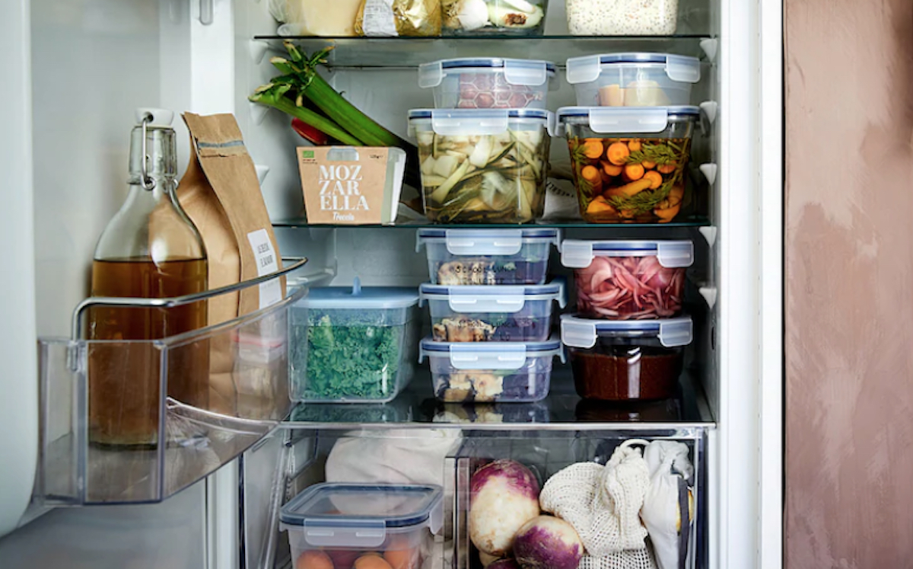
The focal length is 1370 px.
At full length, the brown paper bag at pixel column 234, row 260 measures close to 0.3 m.
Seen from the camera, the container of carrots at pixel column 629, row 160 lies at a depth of 1.4 m.
